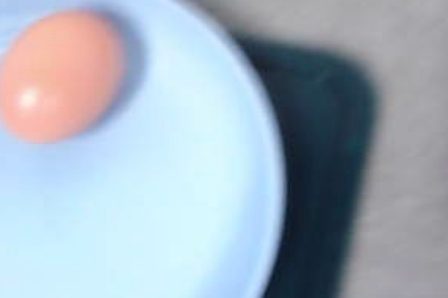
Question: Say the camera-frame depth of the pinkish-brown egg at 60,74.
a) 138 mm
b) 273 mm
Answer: b

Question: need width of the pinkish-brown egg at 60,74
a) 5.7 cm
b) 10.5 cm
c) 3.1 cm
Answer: a

